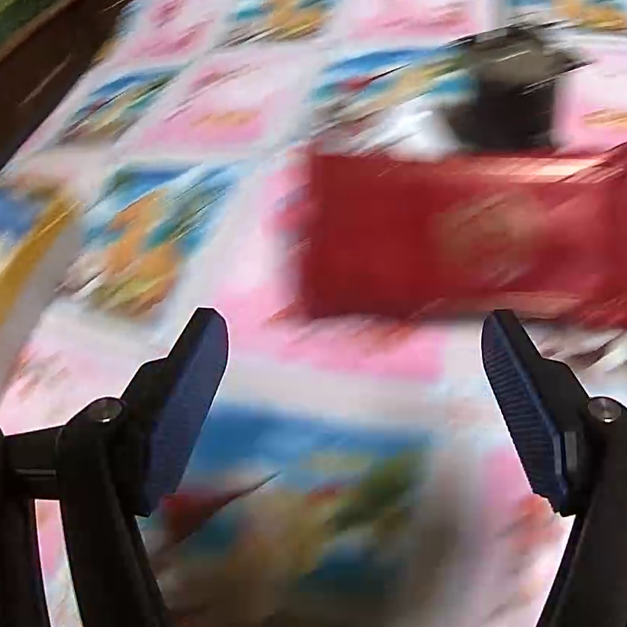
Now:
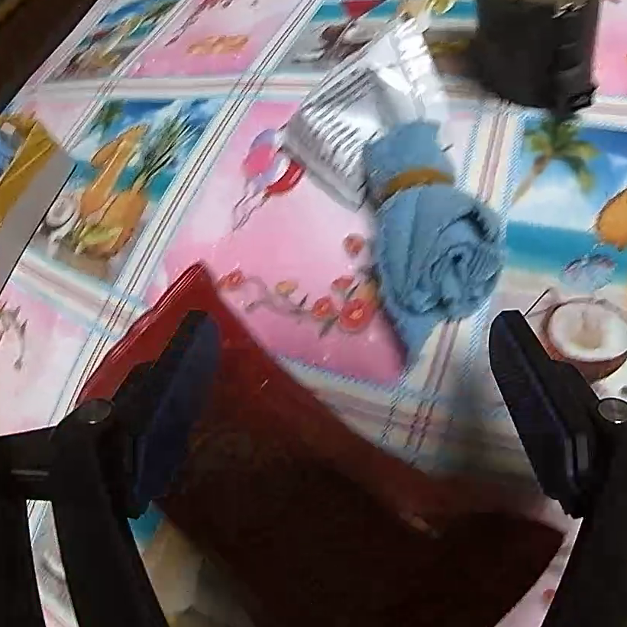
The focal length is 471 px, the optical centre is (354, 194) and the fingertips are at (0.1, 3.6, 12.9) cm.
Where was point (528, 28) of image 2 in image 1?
[503, 103]
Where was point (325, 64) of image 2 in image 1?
[333, 137]
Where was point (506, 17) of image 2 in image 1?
[486, 95]
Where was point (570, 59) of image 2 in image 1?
[539, 125]
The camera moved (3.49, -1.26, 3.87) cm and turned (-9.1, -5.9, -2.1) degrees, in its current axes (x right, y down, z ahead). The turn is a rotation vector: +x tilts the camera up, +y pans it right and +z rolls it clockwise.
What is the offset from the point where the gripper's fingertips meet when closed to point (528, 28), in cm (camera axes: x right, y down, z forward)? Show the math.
Match in image 1: (503, 103)
Lens distortion: too large to triangulate
Depth ≈ 17.4 cm
Right of the camera ≈ 7.0 cm
Down from the camera ≈ -6.7 cm
Offset = (right, down, depth) - fingertips = (7.0, -6.7, 17.4) - (0.1, 3.6, 12.9) = (6.9, -10.3, 4.5) cm
If I closed now, would that point be between the fingertips? no
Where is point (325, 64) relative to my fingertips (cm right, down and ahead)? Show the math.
Match in image 1: (333, 137)
Lens distortion: small
Corrected for the turn = (333, 137) rotated by (9.1, 5.9, 2.1) degrees = (385, 59)
Parallax in x = 385 - 325 = 60 px
Pixels from centre = 385 - 354 = 31 px
Depth = (focal length · move right - pixels from centre · move ahead) / parallax = (471 · 3.49 - 31 · 3.87) / 60 = (1643.79 - 119.97) / 60 = 1523.82 / 60 = 25.4 cm
Right of the camera ≈ -1.6 cm
Down from the camera ≈ -7.2 cm
Offset = (right, down, depth) - fingertips = (-1.6, -7.2, 25.4) - (0.1, 3.6, 12.9) = (-1.7, -10.8, 12.5) cm
If I closed now, would that point be between the fingertips? no
